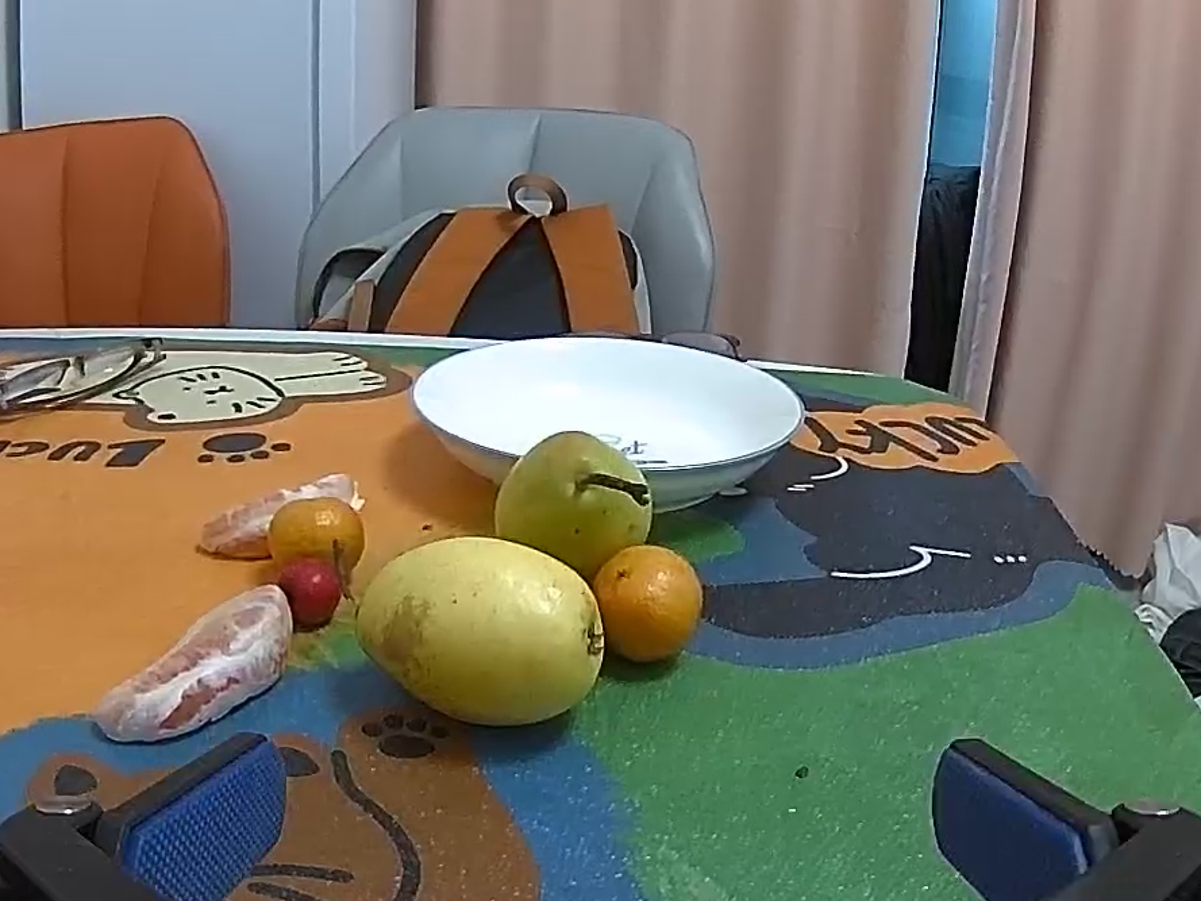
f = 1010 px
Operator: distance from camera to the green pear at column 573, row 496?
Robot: 36.1 centimetres.
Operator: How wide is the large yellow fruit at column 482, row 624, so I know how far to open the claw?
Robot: 7.9 centimetres.
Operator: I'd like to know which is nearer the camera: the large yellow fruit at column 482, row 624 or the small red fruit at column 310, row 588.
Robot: The large yellow fruit.
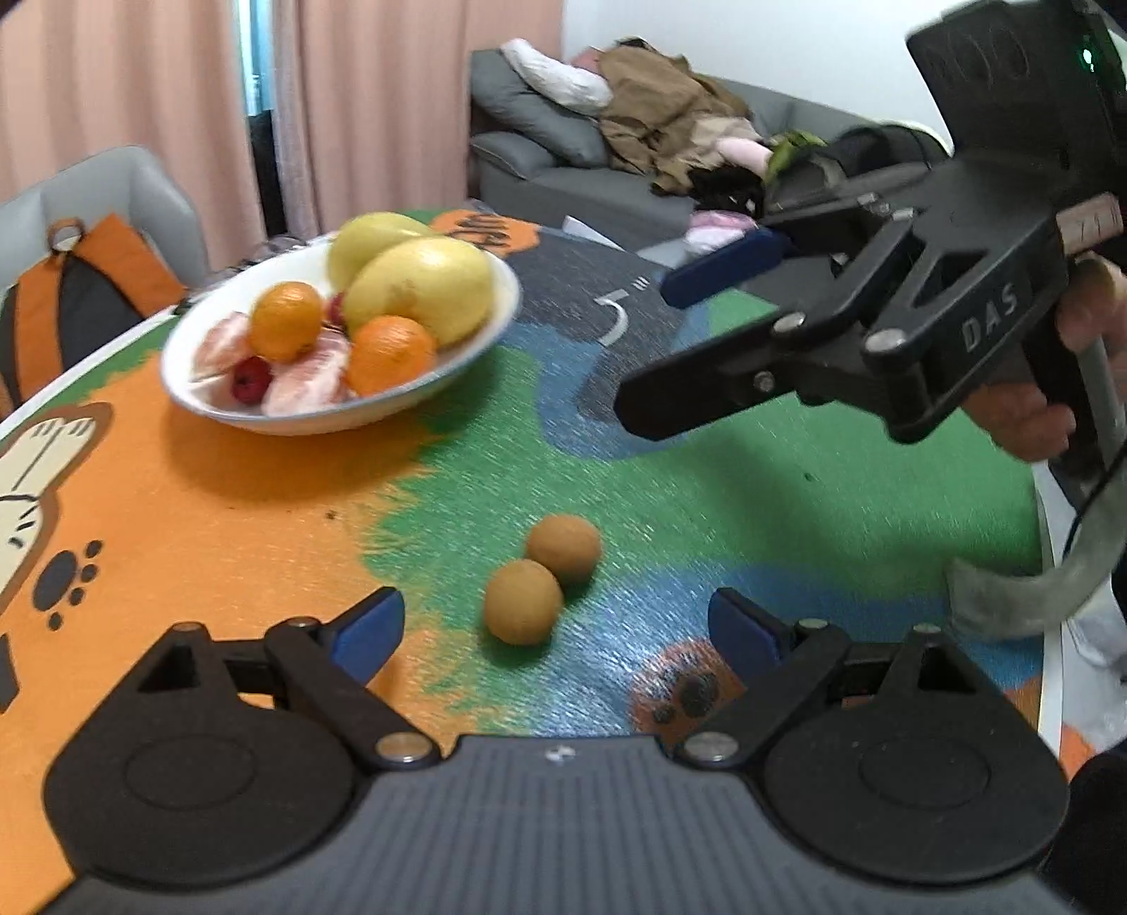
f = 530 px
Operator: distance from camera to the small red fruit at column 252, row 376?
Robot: 22.8 centimetres.
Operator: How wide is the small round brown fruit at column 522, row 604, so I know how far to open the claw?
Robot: 2.5 centimetres.
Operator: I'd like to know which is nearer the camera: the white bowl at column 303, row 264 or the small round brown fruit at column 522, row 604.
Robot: The small round brown fruit.
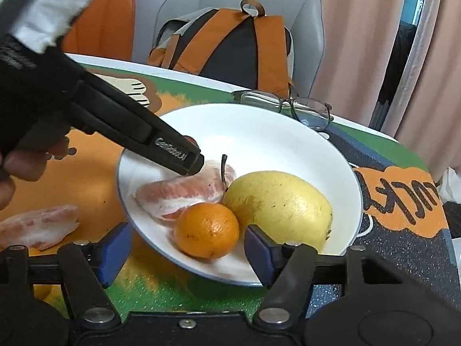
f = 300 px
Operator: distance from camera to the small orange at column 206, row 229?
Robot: 18.4 centimetres.
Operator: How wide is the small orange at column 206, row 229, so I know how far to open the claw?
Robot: 4.3 centimetres.
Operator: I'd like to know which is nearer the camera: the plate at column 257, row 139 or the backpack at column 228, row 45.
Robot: The plate.
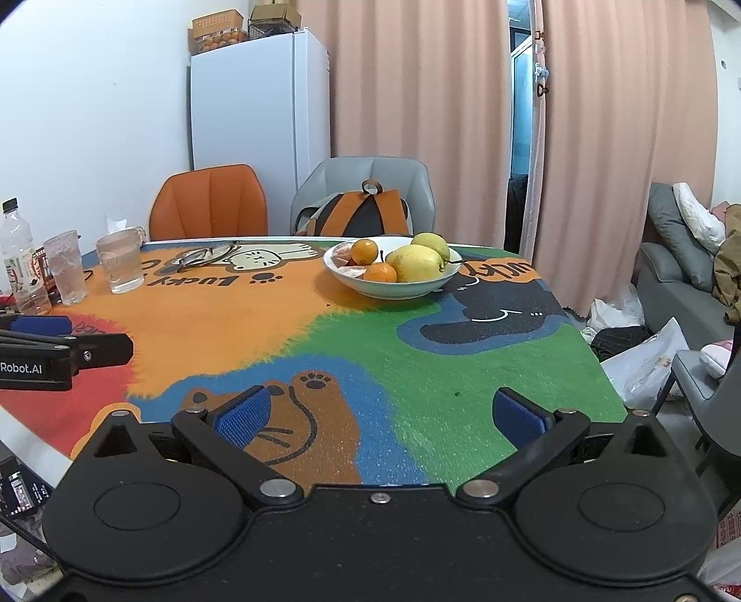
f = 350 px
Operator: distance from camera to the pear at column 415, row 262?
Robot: 44.3 centimetres.
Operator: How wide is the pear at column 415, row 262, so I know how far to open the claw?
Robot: 5.0 centimetres.
